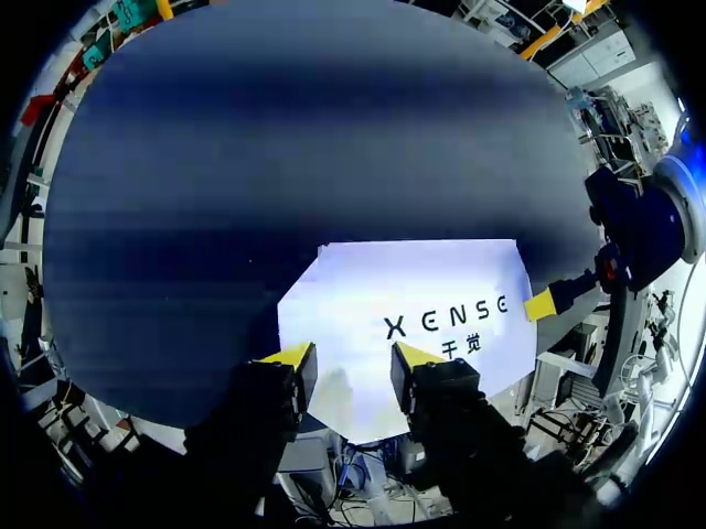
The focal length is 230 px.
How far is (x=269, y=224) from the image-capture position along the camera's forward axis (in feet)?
0.630

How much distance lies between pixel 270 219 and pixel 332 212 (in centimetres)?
5.5

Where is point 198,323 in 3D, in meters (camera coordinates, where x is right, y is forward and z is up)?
(-0.145, 0.174, -0.059)

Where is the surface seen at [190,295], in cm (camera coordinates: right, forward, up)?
(-15.1, 17.4, -3.4)

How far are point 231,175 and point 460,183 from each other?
0.783ft

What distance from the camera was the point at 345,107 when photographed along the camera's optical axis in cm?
20.9

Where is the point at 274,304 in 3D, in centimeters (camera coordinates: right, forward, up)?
(-7.0, 19.1, -3.9)

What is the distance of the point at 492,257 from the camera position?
0.639 ft

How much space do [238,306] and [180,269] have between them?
69 millimetres

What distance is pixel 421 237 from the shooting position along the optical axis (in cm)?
22.1

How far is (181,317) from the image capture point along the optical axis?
0.171 meters

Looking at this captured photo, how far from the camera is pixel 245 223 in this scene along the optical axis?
187mm

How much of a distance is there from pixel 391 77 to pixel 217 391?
1.323ft

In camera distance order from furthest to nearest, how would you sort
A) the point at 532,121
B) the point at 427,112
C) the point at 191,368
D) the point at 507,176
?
the point at 532,121
the point at 507,176
the point at 427,112
the point at 191,368

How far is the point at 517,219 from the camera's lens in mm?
253

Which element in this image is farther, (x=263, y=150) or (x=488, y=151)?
(x=488, y=151)

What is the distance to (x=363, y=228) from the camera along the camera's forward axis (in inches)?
8.22

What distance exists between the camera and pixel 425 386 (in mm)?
72

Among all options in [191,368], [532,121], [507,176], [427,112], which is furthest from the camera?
[532,121]

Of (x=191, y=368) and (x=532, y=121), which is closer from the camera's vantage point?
(x=191, y=368)

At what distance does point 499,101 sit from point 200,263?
469mm

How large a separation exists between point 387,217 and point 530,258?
22.0 cm

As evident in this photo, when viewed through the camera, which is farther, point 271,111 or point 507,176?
point 507,176
